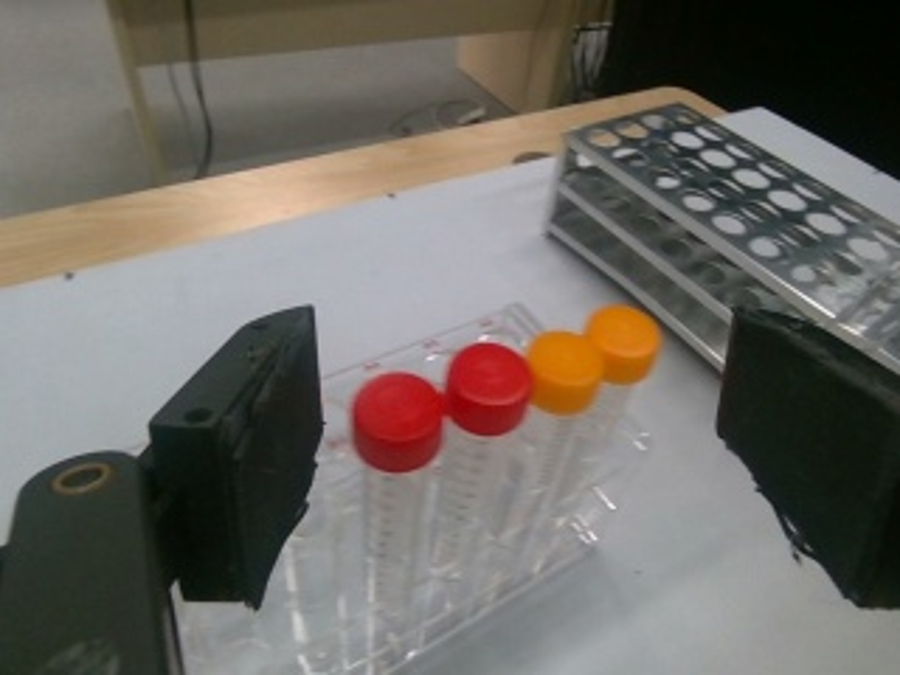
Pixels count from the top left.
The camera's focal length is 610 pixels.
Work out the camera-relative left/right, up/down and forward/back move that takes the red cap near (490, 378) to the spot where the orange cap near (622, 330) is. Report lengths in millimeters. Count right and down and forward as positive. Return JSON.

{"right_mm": 37, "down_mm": -11, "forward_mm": 23}

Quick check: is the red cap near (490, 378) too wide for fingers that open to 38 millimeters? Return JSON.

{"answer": false}

